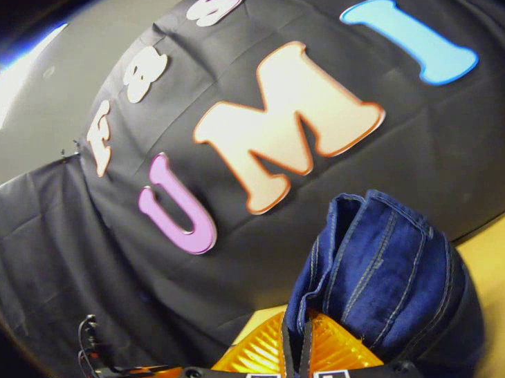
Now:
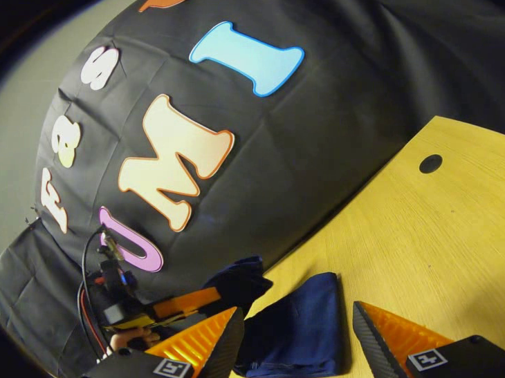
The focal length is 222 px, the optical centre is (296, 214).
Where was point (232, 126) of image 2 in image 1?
[384, 103]
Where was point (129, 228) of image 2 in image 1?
[187, 191]
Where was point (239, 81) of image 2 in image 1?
[402, 58]
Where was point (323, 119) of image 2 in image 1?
[482, 133]
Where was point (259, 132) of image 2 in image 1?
[415, 121]
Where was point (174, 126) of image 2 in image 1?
[304, 80]
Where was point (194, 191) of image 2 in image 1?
[304, 167]
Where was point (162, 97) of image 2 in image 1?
[296, 44]
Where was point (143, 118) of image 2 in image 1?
[260, 62]
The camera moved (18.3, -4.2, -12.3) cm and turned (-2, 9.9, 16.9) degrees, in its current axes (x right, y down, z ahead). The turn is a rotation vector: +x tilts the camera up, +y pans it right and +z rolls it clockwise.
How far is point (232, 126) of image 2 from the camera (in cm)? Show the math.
Match in image 1: (384, 103)
Lens distortion: too large to triangulate
Estimated depth ≈ 47.4 cm
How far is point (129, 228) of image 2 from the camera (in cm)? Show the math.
Match in image 1: (187, 191)
Lens distortion: too large to triangulate
Estimated depth ≈ 62.9 cm
